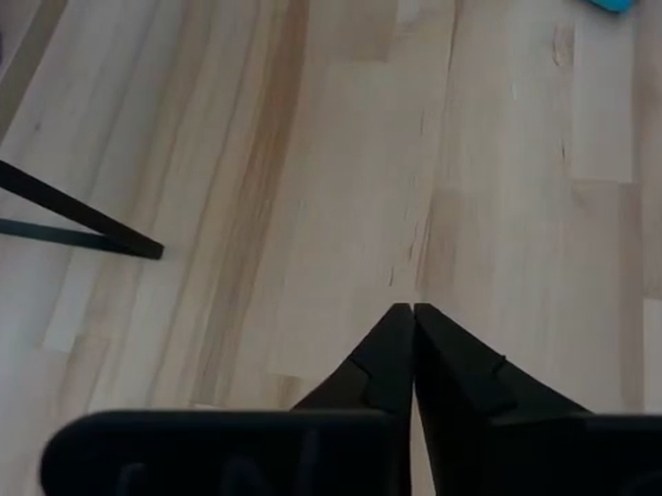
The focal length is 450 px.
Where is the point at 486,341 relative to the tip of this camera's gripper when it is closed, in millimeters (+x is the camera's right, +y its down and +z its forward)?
(76, 38, 163)

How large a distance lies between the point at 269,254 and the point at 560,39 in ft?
0.89

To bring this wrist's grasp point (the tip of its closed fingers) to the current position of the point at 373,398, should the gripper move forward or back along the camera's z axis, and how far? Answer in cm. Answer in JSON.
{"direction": "back", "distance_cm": 4.7}

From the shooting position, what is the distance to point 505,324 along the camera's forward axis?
0.27 m

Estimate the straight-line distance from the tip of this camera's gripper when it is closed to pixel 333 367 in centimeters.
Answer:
18.6

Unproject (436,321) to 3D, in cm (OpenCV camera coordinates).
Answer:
(2.2, 1.5, 9.1)

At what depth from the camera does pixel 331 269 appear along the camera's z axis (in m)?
0.30

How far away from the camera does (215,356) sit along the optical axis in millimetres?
300

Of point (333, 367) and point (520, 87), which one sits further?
point (520, 87)

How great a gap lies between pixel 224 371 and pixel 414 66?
260mm

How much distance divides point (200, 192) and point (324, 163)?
94mm

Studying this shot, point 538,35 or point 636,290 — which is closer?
point 636,290

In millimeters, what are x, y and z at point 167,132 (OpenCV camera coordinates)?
(-125, -89, 362)

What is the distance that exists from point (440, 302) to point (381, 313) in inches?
1.54

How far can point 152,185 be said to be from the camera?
34.9cm

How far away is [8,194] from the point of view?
1.214ft

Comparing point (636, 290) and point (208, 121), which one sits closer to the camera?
point (636, 290)

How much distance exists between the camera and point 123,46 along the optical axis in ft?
1.30

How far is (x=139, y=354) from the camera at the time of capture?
0.31m

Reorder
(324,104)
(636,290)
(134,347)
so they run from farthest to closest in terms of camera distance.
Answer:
(324,104)
(134,347)
(636,290)

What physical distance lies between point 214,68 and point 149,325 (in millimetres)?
208

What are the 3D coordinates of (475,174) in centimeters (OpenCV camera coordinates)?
(10.1, -5.2, 30.4)

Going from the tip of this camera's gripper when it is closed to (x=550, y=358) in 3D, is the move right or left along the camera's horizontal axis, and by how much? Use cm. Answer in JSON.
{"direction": "right", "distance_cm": 11.3}

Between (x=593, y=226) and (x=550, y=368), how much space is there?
99mm

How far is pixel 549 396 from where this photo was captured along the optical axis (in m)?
0.06

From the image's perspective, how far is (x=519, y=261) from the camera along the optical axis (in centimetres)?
28.1

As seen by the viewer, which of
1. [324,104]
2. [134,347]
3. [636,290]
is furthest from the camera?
[324,104]
